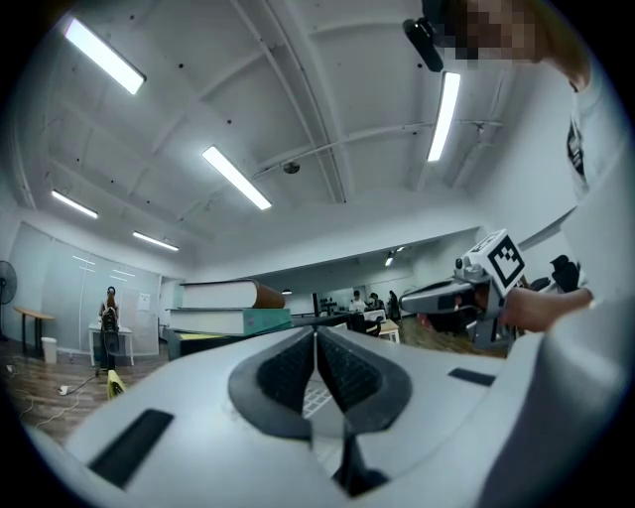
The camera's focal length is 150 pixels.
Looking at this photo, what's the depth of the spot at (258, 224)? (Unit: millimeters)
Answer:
3532 mm
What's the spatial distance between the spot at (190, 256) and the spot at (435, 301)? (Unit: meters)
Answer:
5.540 m
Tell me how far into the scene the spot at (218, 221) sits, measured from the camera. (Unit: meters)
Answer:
3.337 m
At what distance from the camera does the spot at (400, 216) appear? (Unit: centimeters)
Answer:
264.5 cm
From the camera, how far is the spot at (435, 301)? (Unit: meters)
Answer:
0.163 m
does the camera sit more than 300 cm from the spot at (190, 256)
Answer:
yes
